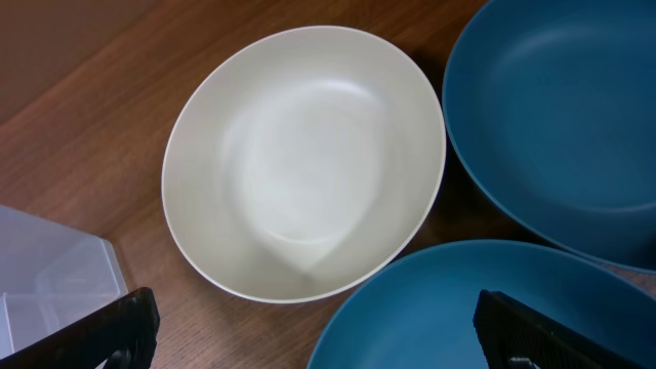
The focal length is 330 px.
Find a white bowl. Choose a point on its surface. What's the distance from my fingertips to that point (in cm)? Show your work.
Where the fingertips would meet: at (324, 305), depth ≈ 9.5 cm
White bowl: at (305, 155), depth ≈ 27.6 cm
Forward = object depth - fingertip depth = 27.6 - 9.5 = 18.1 cm
Right of the fingertips ≈ -1.6 cm
Down from the fingertips ≈ -5.8 cm
Total distance = sqrt(forward^2 + right^2 + down^2) = sqrt(18.1^2 + (-1.6)^2 + (-5.8)^2) = 19.1 cm
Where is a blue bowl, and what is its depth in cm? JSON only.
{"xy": [549, 86], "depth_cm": 24.4}
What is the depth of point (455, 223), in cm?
23.0
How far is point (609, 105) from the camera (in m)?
0.229
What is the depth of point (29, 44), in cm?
44.1
